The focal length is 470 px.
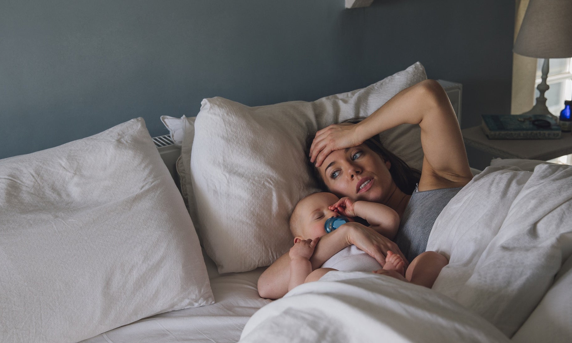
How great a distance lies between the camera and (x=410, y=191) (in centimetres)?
144

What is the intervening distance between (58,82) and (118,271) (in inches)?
26.1

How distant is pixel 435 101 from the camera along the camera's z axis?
1.26 meters

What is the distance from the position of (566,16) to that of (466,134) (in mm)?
631

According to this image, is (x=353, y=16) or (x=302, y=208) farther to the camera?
(x=353, y=16)

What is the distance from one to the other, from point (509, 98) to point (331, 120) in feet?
4.73

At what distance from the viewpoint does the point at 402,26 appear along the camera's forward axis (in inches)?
79.0

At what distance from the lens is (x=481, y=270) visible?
84 cm

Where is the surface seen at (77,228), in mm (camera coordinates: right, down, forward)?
(-465, 128, 1040)

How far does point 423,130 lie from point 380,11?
0.83m

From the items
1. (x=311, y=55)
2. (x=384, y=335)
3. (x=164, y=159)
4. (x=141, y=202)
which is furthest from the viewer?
(x=311, y=55)

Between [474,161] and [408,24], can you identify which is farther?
[474,161]

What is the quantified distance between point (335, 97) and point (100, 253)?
0.92 m

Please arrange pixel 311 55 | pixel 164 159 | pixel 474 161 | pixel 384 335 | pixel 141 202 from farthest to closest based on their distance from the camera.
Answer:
pixel 474 161 > pixel 311 55 > pixel 164 159 > pixel 141 202 > pixel 384 335

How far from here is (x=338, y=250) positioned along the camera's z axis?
115 cm

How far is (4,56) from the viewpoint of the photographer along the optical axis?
129 cm

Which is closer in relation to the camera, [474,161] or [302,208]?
[302,208]

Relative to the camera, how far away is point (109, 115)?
148 centimetres

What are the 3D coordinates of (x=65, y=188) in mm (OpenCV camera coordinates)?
(-534, 41, 1128)

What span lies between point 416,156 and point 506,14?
4.08 feet

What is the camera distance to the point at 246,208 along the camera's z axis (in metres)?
1.25

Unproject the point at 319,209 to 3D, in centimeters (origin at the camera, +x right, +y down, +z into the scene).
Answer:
(9, 10, 127)

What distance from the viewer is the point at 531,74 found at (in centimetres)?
270
